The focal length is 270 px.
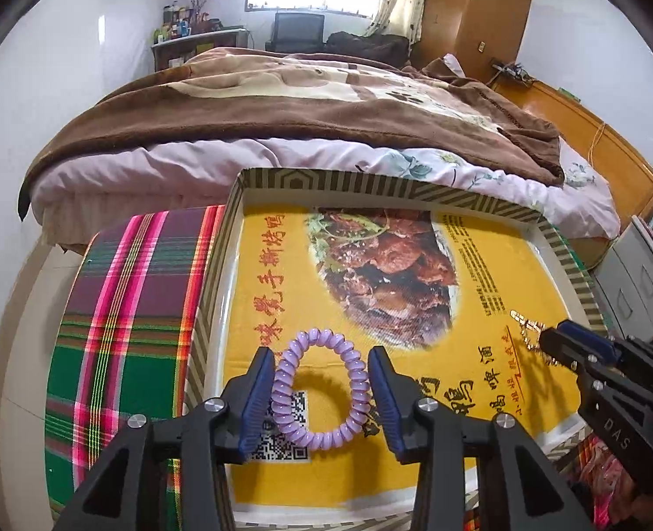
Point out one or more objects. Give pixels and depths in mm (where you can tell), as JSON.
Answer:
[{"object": "striped-rim tray", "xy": [370, 183], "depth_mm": 218}, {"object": "lilac spiral hair tie", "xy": [317, 386]}]

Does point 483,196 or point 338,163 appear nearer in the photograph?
point 483,196

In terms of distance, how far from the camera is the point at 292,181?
0.689ft

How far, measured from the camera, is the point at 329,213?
22.2cm

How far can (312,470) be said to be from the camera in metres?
0.102

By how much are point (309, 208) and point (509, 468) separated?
216mm

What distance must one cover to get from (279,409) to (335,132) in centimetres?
44.9

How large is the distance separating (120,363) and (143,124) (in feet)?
1.530

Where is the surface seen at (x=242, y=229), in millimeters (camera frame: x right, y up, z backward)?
(-65, 29, -200)

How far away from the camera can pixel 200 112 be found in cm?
44.3

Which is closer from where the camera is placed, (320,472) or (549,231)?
(320,472)

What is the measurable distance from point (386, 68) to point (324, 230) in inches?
69.08

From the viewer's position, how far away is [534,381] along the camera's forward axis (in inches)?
5.53

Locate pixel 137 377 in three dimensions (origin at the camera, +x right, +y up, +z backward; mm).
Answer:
(-111, -63, -118)

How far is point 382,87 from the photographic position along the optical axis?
85.2 centimetres

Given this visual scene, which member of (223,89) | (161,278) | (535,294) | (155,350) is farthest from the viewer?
(223,89)

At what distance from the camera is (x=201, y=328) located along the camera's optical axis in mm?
116

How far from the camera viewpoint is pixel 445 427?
6.2cm
